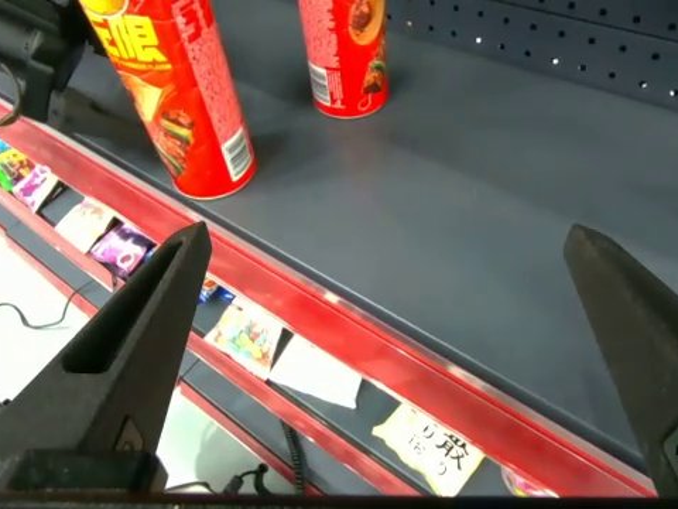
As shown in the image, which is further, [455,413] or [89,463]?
[455,413]

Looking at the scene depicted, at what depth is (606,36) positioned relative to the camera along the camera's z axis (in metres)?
0.369

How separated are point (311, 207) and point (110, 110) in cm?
23.7

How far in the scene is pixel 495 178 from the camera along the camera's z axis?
0.339 m

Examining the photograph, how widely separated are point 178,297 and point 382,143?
0.961ft

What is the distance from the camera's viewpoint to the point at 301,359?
68.7cm

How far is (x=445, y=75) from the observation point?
0.423 metres

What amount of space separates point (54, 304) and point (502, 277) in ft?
4.853

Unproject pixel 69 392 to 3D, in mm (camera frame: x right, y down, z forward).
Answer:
(-43, 22, 75)

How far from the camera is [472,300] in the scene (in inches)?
10.88

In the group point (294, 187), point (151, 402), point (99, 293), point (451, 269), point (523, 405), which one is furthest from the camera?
point (99, 293)

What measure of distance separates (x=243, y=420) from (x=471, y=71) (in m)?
0.909

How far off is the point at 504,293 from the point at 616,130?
7.54 inches

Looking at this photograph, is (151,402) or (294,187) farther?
(294,187)

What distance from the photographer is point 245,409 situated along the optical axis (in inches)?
42.47

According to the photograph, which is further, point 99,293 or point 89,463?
point 99,293

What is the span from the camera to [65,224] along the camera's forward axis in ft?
3.011

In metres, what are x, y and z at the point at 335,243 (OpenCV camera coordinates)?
(-0.002, -0.007, 0.312)

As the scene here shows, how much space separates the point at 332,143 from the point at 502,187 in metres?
0.137

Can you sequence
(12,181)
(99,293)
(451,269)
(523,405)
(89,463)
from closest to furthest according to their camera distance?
(89,463)
(523,405)
(451,269)
(12,181)
(99,293)

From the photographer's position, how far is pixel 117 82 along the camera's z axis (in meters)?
0.466

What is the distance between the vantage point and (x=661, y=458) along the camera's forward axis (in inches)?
3.27

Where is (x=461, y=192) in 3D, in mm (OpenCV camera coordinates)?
(88, -44, 332)
